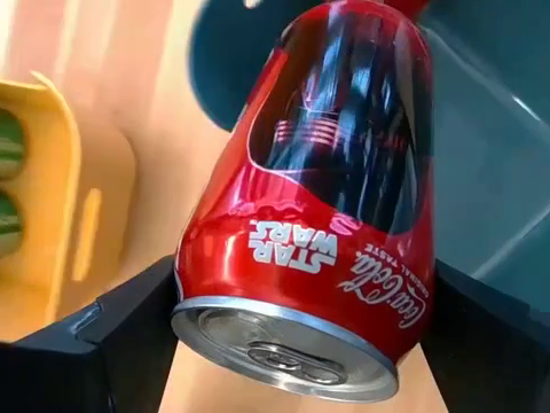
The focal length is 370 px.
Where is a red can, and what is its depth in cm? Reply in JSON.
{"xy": [327, 195], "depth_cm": 7.5}
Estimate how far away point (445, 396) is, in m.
0.08
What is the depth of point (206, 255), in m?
0.08
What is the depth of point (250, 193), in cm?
7.9
